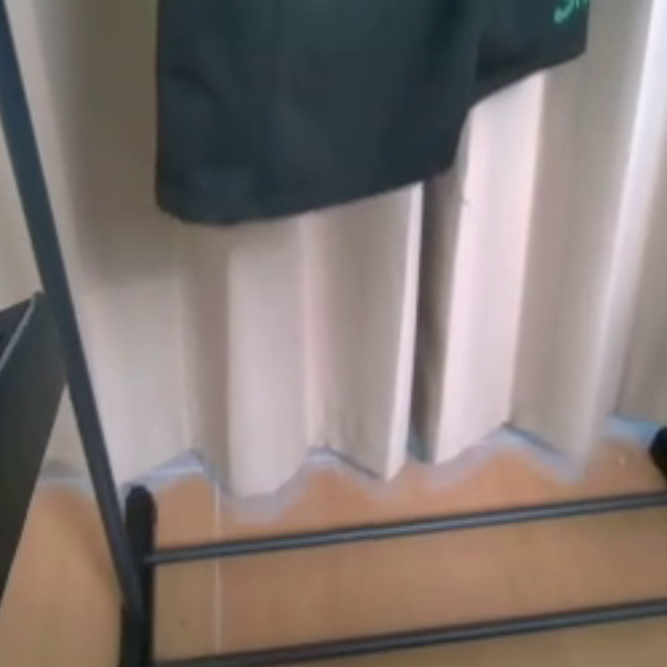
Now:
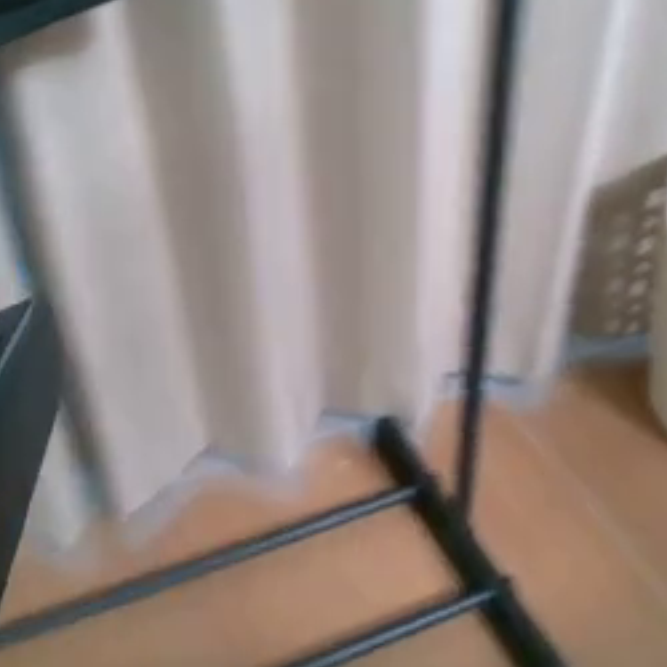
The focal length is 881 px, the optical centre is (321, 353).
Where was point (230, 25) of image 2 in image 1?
[646, 83]
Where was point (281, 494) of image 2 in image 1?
[564, 474]
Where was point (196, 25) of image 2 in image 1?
[617, 80]
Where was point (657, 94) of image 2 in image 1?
out of view
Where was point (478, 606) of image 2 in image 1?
out of view
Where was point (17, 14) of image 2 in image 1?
[515, 68]
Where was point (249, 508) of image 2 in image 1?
[535, 480]
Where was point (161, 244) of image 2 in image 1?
[527, 246]
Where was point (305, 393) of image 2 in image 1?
[606, 392]
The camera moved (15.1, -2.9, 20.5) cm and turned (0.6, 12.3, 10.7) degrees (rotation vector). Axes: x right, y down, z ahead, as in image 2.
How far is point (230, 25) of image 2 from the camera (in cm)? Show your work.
Same point in image 1: (646, 83)
Lens distortion: small
Corrected for the turn = (646, 83) rotated by (-0.6, -12.3, -10.7) degrees = (393, 70)
Parallax in x = 393 − 230 = 163 px
Pixels from centre = 393 − 321 = 72 px
Depth = (focal length × move right − pixels from centre × move ahead) / parallax = (881 × 15.1 − 72 × 20.5) / 163 = (13303.1 − 1476) / 163 = 11827.1 / 163 = 72.6 cm
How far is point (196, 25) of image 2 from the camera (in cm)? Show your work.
Same point in image 1: (617, 80)
Lens distortion: small
Corrected for the turn = (617, 80) rotated by (-0.6, -12.3, -10.7) degrees = (367, 70)
Parallax in x = 367 − 196 = 171 px
Pixels from centre = 367 − 321 = 46 px
Depth = (focal length × move right − pixels from centre × move ahead) / parallax = (881 × 15.1 − 46 × 20.5) / 171 = (13303.1 − 943) / 171 = 12360.1 / 171 = 72.3 cm
